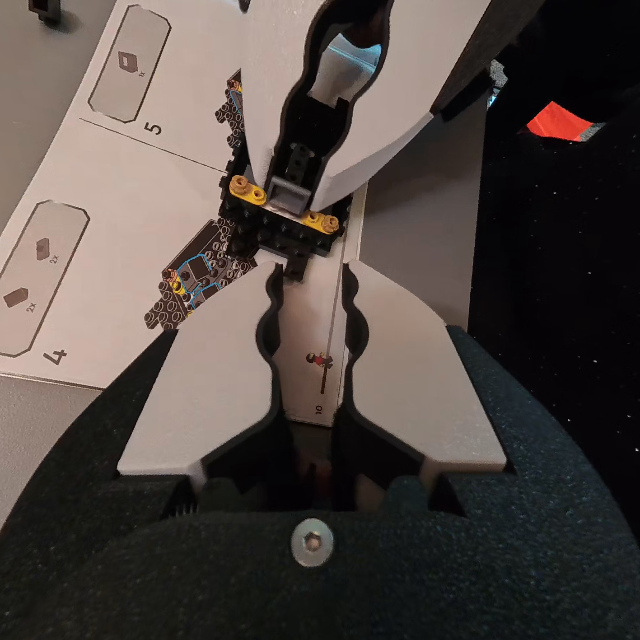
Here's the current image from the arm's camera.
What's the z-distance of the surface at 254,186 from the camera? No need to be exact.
about 0.14 meters
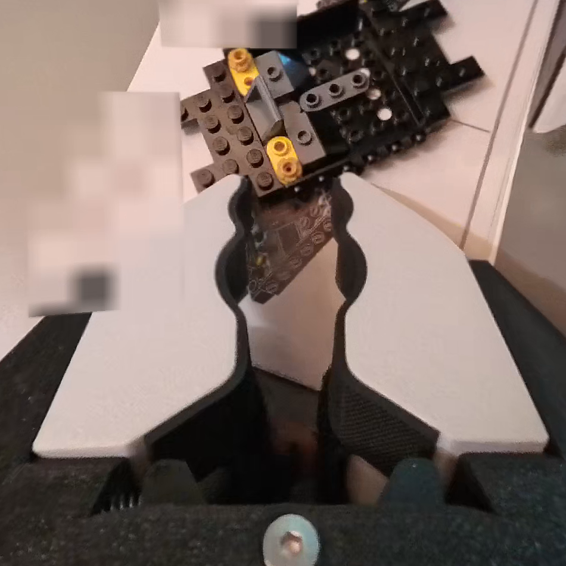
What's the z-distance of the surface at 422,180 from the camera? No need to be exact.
about 0.15 meters
